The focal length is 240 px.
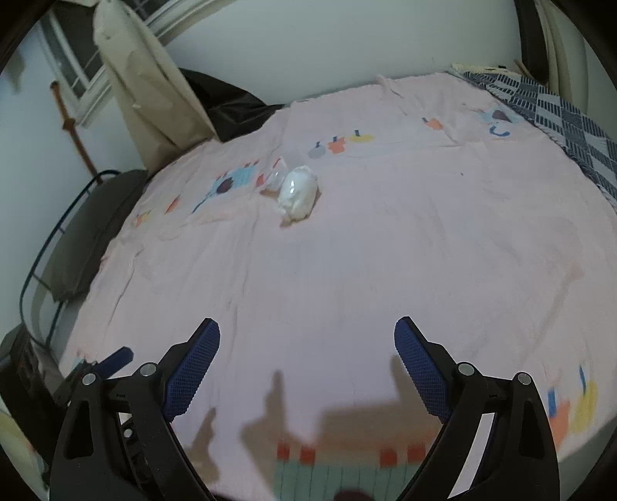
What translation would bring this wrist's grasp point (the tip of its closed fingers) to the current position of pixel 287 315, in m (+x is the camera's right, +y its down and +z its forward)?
(-0.016, 0.018, 0.090)

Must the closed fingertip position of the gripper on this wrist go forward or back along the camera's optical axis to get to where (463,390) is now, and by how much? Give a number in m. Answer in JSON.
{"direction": "back", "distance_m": 0.075}

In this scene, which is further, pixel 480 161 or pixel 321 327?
pixel 480 161

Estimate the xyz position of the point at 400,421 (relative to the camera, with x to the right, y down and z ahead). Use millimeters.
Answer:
(69, 117, 129)

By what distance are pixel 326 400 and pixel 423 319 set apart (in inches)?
3.93

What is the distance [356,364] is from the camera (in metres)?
0.169

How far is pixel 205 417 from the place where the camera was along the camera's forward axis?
0.177 meters

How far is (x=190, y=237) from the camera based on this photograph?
0.378 meters

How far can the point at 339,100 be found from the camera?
545 millimetres

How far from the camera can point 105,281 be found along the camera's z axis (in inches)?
18.02

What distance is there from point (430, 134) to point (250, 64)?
2.194 ft

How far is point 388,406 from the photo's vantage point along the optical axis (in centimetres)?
14.0

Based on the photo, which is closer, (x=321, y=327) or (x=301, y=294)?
(x=321, y=327)

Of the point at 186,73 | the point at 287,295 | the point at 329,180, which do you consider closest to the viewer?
the point at 287,295

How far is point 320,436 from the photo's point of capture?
14.2cm

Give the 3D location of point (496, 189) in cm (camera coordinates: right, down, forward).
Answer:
(23.1, -8.1, 20.6)

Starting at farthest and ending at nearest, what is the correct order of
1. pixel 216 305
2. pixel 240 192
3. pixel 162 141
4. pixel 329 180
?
pixel 162 141 → pixel 240 192 → pixel 329 180 → pixel 216 305

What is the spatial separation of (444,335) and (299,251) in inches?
6.75

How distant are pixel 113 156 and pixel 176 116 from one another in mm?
545

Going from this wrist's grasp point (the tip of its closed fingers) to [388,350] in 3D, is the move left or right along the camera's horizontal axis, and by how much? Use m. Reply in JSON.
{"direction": "right", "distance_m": 0.065}

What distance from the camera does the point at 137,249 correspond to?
46.0cm

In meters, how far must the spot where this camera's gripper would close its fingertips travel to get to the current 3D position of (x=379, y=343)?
0.079

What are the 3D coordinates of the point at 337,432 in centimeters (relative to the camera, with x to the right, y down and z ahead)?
(2.5, 13.0, 14.0)

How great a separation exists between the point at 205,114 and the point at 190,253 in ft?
1.722

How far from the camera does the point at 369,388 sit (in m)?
0.154

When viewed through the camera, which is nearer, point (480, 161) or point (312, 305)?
point (312, 305)

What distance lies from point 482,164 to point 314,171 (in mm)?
253
